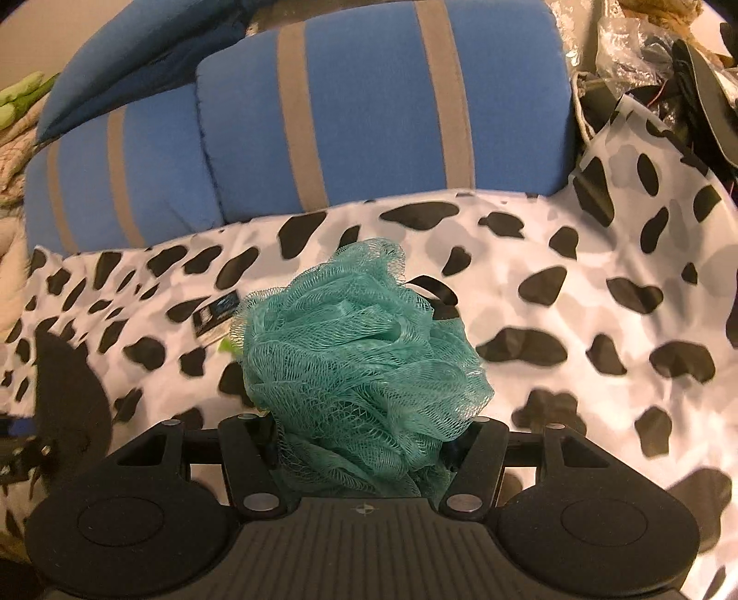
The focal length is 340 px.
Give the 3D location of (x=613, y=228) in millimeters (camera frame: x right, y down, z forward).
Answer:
(314, -116, 339)

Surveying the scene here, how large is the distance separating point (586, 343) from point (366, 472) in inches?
11.26

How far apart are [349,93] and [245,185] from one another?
0.224 metres

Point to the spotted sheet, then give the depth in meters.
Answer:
(576, 333), 0.293 meters

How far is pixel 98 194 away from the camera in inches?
19.99

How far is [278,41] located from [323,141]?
0.189 metres

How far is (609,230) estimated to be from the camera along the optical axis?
0.345 meters

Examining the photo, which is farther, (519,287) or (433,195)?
(433,195)

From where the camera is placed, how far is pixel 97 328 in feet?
1.522

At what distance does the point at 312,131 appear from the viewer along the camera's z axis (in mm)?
439

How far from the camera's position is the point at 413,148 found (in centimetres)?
43.3

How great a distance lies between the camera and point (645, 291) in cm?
28.5

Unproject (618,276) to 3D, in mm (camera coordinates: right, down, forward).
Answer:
(292, -51, 316)

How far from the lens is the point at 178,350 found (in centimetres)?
39.7

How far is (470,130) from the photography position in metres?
0.403

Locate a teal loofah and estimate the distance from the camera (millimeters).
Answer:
(364, 350), 99 millimeters

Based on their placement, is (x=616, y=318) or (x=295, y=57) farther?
(x=295, y=57)

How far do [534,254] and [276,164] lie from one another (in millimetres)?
385

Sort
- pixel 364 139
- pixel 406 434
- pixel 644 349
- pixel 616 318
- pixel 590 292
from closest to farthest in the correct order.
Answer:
1. pixel 406 434
2. pixel 644 349
3. pixel 616 318
4. pixel 590 292
5. pixel 364 139
